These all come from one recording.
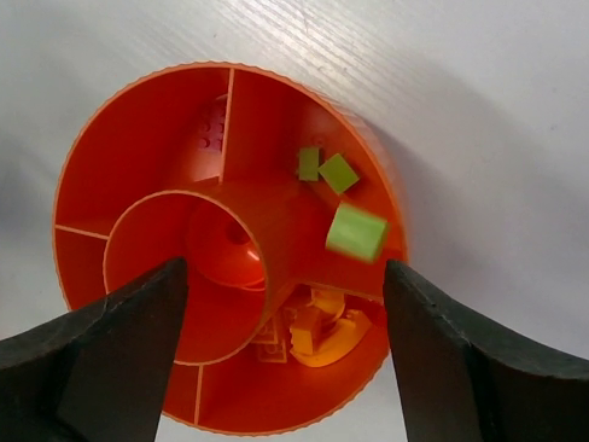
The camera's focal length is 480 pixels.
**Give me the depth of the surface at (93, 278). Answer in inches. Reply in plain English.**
The camera sees the surface at (93, 278) at a depth of 8.6 in.

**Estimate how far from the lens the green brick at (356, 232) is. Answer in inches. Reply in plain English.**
Measured from the camera, the green brick at (356, 232) is 6.9 in away.

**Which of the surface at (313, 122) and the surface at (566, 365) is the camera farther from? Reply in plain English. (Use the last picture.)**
Between the surface at (313, 122) and the surface at (566, 365), the one lying at greater depth is the surface at (313, 122).

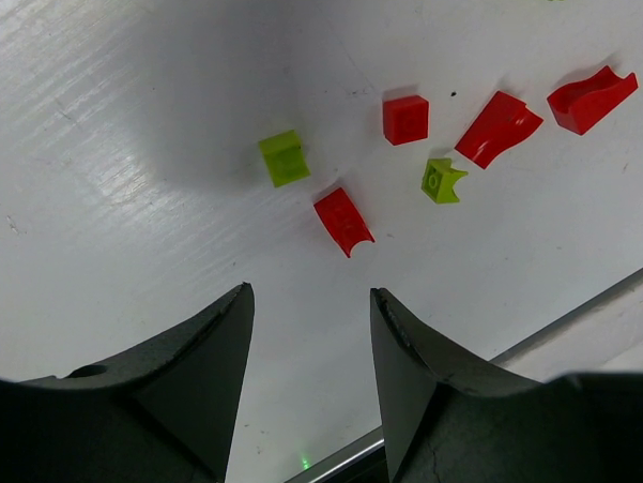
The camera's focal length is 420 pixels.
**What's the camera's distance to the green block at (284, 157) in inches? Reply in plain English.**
Seen from the camera, the green block at (284, 157) lies at a depth of 6.6 in.

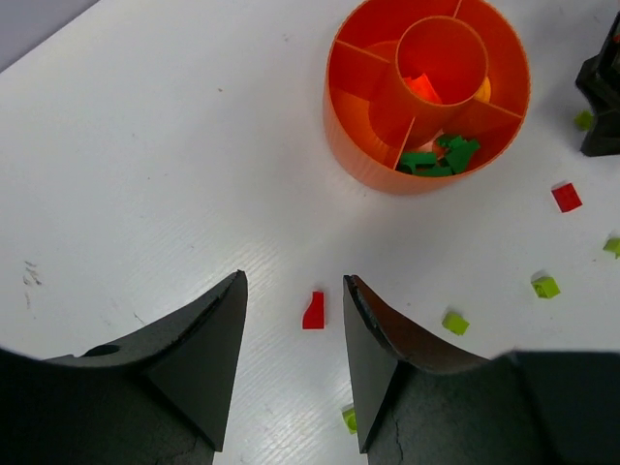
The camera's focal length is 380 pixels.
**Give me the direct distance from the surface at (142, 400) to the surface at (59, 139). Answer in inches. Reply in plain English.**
The vector from the surface at (142, 400) to the surface at (59, 139) has a length of 15.0 in.

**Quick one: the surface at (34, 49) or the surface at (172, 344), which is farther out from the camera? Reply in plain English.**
In this photo, of the surface at (172, 344) and the surface at (34, 49), the more distant one is the surface at (34, 49).

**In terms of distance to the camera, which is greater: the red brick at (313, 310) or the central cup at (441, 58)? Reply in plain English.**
Given the red brick at (313, 310) and the central cup at (441, 58), the farther one from the lens is the red brick.

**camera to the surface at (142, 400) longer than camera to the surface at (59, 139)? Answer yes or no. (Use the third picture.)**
No.

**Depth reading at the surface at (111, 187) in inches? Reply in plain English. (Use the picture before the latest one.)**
The surface at (111, 187) lies at roughly 6.4 in from the camera.

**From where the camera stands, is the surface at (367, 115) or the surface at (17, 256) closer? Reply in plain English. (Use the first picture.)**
Looking at the surface at (367, 115) and the surface at (17, 256), the camera sits closer to the surface at (367, 115).

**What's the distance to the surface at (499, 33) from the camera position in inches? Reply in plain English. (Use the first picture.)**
From the look of it, the surface at (499, 33) is 8.9 in from the camera.

